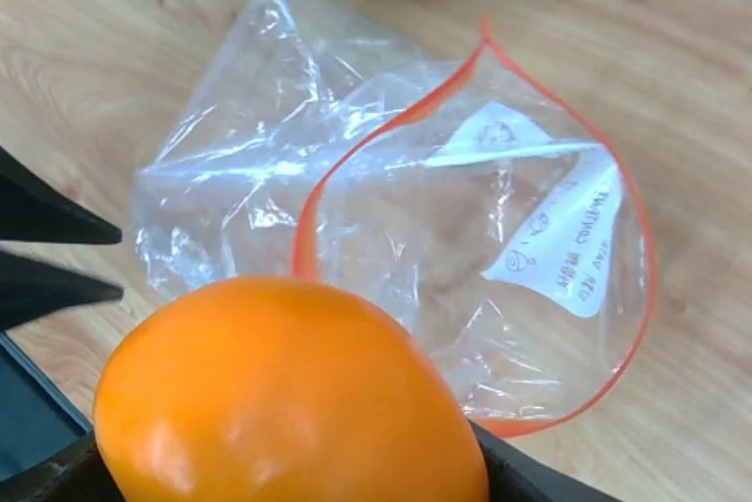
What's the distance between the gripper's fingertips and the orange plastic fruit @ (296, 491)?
About 60 mm
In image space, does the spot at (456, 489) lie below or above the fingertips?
Below
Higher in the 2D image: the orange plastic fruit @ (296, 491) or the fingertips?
The fingertips
